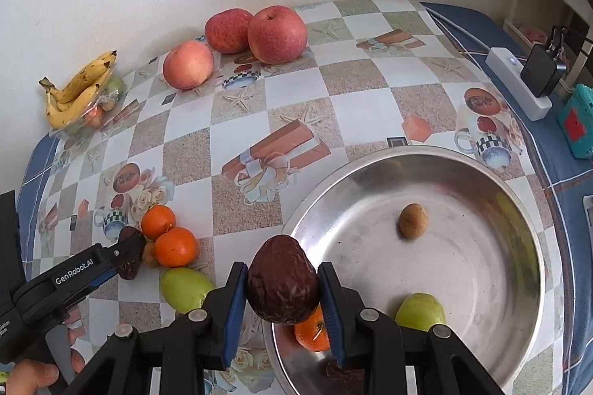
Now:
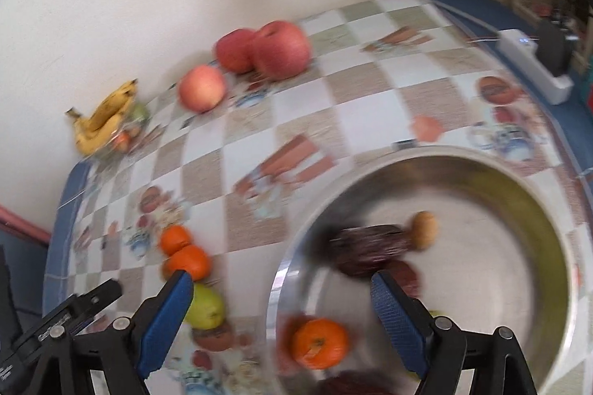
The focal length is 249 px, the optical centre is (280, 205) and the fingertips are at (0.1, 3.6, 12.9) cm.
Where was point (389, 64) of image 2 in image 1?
[385, 63]
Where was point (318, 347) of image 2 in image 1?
[319, 329]
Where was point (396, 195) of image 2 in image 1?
[389, 187]
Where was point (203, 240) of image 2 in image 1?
[187, 222]
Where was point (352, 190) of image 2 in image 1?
[348, 180]
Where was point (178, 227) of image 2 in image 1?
[162, 209]
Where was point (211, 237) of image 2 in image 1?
[197, 219]
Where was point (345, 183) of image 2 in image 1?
[342, 173]
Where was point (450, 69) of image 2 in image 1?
[442, 76]
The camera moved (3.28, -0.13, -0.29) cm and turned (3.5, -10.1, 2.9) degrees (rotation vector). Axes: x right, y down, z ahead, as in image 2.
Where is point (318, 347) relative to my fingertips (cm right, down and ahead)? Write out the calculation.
Same point in image 1: (319, 329)
Lens distortion: significant, but it mostly cancels in the depth
Without the rotation = (319, 329) rotated by (-3.5, 10.1, -2.9) degrees = (375, 352)
Shift in x = 375 - 318 = 57 px
Pixels from centre = 375 - 280 = 95 px
Depth = (focal length × move right - pixels from centre × move ahead) / shift = (249 × 3.28 - 95 × (-0.29)) / 57 = (816.72 - (-27.55)) / 57 = 844.27 / 57 = 14.8 cm
Right of the camera ≈ 2.6 cm
Down from the camera ≈ 9.6 cm
From the fingertips = (right, down, depth) - fingertips = (2.6, 9.6, 14.8) - (0.1, 3.6, 12.9) = (2.5, 6.0, 1.9) cm
Between the fingers? no
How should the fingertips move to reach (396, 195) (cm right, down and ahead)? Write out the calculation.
Same point in image 1: (389, 187)
Lens distortion: small
Without the rotation = (389, 187) rotated by (-3.5, 10.1, -2.9) degrees = (445, 194)
Shift in x = 445 - 396 = 49 px
Pixels from centre = 445 - 280 = 165 px
Depth = (focal length × move right - pixels from centre × move ahead) / shift = (249 × 3.28 - 165 × (-0.29)) / 49 = (816.72 - (-47.85)) / 49 = 864.57 / 49 = 17.6 cm
Right of the camera ≈ 8.9 cm
Down from the camera ≈ -0.8 cm
From the fingertips = (right, down, depth) - fingertips = (8.9, -0.8, 17.6) - (0.1, 3.6, 12.9) = (8.8, -4.4, 4.7) cm
Between the fingers? no
